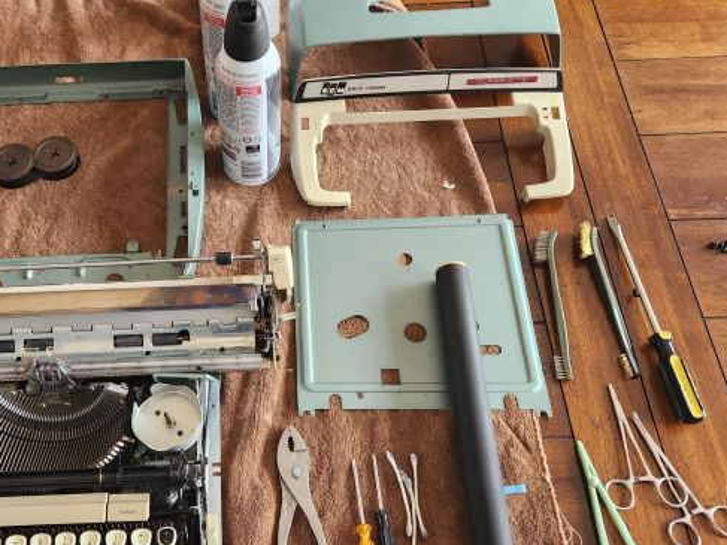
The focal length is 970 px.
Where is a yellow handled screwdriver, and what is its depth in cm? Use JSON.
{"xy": [663, 345], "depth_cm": 82.1}
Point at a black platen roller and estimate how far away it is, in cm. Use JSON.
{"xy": [481, 463], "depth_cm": 76.1}
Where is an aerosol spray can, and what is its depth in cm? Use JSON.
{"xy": [248, 94], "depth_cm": 81.9}
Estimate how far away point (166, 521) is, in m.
0.720
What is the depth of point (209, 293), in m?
0.744
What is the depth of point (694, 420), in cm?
79.4
